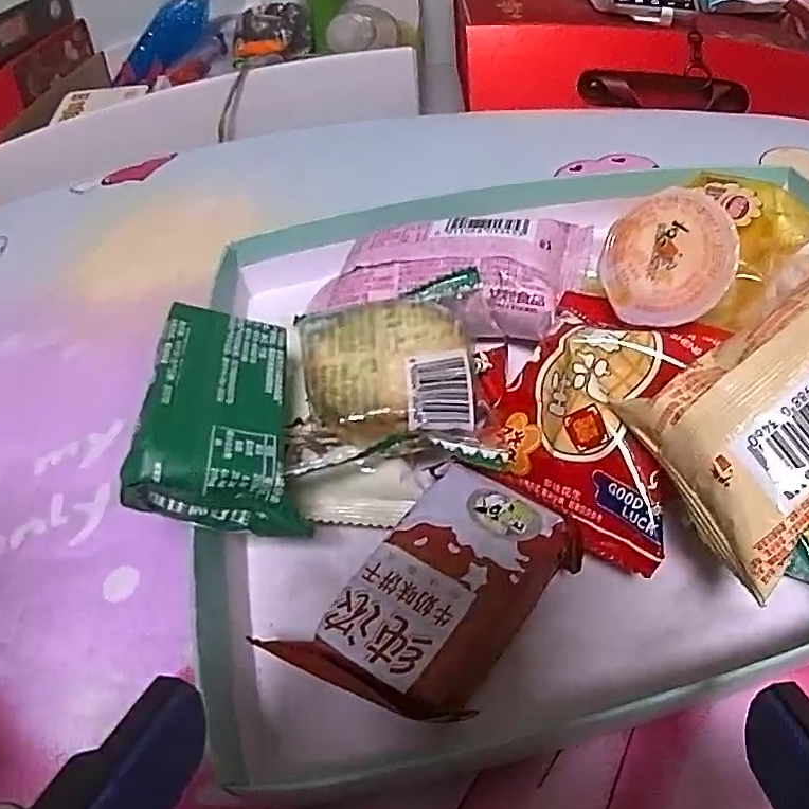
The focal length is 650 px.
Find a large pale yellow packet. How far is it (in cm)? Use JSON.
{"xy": [808, 403], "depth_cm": 14.4}
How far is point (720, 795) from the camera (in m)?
0.148
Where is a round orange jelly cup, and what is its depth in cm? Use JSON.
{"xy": [670, 255], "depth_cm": 19.0}
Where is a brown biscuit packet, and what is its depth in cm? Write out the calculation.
Pixel: (437, 605)
Endpoints: (352, 692), (498, 484)
Span in the image = √((498 − 352)² + (692 − 484)²) = 254 px
True span ≈ 6.7 cm
Distance from the camera = focal length × true span / span in the image = 650 × 6.7 / 254 = 17.1 cm
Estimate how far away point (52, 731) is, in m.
0.162
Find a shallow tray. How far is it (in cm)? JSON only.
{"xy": [226, 594], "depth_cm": 18.0}
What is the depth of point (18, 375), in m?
0.263
